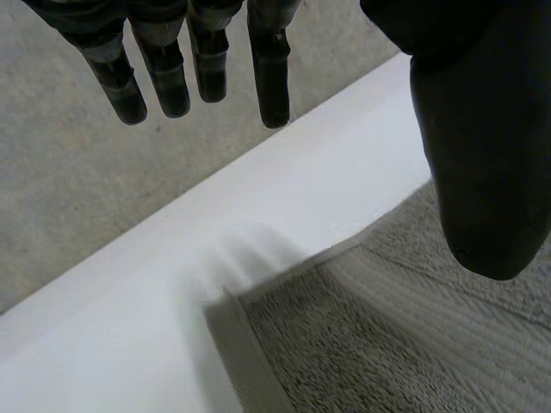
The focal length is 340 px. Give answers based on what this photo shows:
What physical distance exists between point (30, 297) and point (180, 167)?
10.80 inches

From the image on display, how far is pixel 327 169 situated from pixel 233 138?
221 mm

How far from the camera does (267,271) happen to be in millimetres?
273

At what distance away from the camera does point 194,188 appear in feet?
1.715

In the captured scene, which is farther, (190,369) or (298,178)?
(298,178)

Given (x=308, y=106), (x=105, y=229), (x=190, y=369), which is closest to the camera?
(x=190, y=369)

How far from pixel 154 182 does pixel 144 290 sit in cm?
21.6

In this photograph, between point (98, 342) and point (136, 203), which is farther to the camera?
point (136, 203)

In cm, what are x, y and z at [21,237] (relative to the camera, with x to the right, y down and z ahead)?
(-34.3, 3.8, 45.0)

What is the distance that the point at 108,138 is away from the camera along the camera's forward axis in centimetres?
46.6

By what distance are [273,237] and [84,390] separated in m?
0.189

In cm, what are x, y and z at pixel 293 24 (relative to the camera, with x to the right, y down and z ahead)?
(2.7, -29.8, 54.0)

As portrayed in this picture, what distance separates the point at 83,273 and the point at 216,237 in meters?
0.219

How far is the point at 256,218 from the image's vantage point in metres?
0.355

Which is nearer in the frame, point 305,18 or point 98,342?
point 98,342

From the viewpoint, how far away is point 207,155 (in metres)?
0.532

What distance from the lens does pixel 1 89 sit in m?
0.403

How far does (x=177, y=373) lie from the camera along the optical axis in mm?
223

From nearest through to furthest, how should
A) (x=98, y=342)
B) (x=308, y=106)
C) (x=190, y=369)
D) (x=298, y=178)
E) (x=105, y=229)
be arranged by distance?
(x=190, y=369) → (x=98, y=342) → (x=298, y=178) → (x=105, y=229) → (x=308, y=106)

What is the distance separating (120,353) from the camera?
268 millimetres

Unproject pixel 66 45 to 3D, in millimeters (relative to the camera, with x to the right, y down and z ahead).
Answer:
(-263, -206, 419)

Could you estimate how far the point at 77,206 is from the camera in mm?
470

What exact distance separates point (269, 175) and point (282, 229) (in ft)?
0.453
